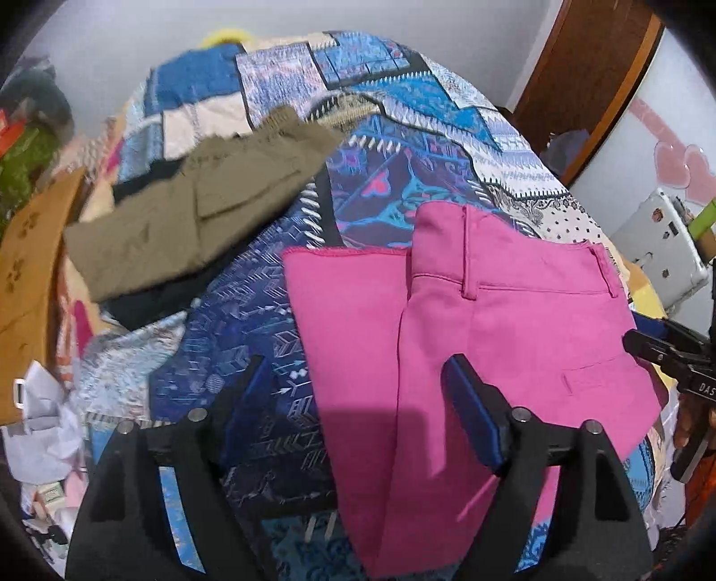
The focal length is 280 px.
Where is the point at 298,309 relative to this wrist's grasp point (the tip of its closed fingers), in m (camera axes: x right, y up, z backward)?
(-0.030, 0.024, -0.001)

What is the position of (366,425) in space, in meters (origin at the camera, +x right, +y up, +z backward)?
(0.003, -0.057, -0.104)

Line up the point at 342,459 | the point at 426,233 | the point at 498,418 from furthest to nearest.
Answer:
1. the point at 426,233
2. the point at 342,459
3. the point at 498,418

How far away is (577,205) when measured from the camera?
33.1 cm

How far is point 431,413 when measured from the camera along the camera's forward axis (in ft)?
0.330

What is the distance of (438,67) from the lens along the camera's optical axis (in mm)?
446

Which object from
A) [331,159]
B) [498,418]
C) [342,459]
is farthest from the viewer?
[331,159]

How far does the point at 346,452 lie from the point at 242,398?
2.02 inches

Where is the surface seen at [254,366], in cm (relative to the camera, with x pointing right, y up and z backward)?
(-4.0, -3.0, -9.7)

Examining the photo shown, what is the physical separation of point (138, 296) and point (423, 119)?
1.247 feet

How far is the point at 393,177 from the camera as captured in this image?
0.808 feet

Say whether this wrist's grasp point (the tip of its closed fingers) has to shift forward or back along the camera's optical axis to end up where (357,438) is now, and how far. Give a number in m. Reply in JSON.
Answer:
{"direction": "back", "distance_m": 0.028}

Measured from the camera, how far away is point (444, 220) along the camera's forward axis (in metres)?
0.136

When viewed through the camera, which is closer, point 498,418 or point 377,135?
point 498,418

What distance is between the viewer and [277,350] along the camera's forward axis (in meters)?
0.144

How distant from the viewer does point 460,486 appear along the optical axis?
83mm

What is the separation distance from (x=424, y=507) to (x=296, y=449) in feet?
0.214

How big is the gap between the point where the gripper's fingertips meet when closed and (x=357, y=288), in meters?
0.035

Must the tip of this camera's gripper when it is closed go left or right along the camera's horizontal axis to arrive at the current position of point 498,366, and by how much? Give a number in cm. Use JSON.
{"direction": "right", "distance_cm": 6.4}

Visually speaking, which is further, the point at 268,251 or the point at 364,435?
the point at 268,251

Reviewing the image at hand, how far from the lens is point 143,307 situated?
20.6 centimetres

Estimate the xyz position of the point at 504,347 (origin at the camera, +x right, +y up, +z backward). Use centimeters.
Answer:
(6.8, -2.8, -11.5)

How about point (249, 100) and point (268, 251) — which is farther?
point (249, 100)

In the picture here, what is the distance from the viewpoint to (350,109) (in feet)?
1.004

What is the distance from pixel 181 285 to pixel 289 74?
1.615 feet

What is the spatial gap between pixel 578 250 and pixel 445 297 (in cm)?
14.8

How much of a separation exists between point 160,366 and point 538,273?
0.288 metres
